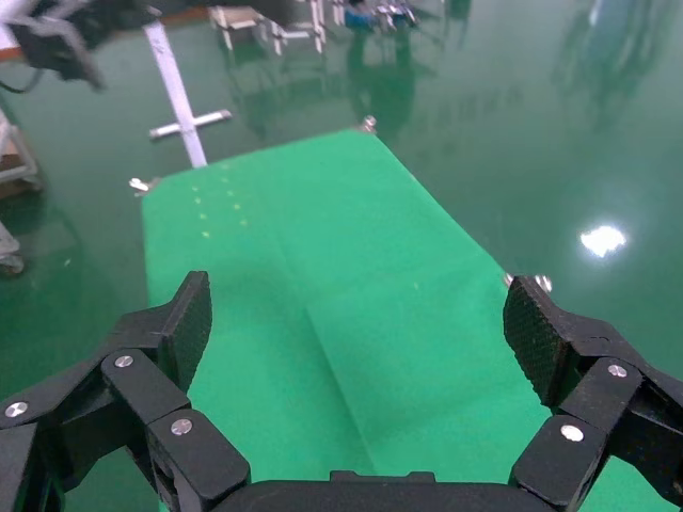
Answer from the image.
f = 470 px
The surface at 1,192 and the surface at 85,334 are 1.26 metres apart.
The direct distance between the surface at 44,184 and the surface at 261,190 works out to 1.95 metres.
Depth-wise, of the surface at 85,334 and the surface at 44,184, the nearer is the surface at 85,334.
Looking through the camera, the surface at 261,190 is about 1.02 metres away.
The distance between the lens and the surface at 27,319 is 1.68 metres.
In camera coordinates, the surface at 12,174 has a depth of 2.19 metres.
The depth of the surface at 1,192 is 2.31 metres.
From the lens, the surface at 433,358 is about 0.65 metres away.
